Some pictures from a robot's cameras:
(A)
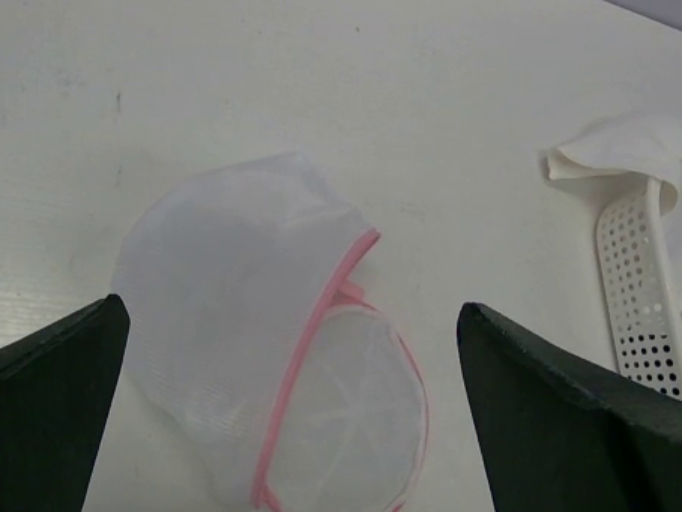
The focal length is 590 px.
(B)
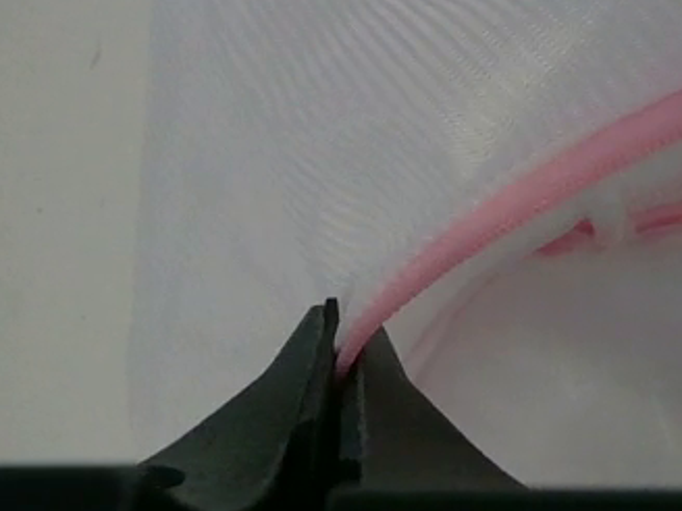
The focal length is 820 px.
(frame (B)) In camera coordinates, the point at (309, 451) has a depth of 8.4 cm.
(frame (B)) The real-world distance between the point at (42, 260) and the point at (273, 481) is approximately 25.2 cm.
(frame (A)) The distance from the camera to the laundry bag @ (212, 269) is 41.3 cm.
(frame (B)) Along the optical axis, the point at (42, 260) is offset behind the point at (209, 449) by 21.7 cm.
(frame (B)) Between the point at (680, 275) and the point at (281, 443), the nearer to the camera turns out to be the point at (281, 443).
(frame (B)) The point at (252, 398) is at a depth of 10.2 cm.
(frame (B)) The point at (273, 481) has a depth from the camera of 7.2 cm.
